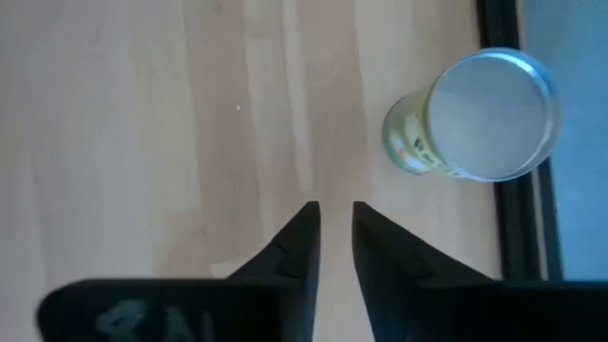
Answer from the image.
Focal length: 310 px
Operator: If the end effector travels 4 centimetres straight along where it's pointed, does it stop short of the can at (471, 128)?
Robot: Yes
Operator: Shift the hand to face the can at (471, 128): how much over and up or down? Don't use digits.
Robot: Right eight centimetres; up two centimetres
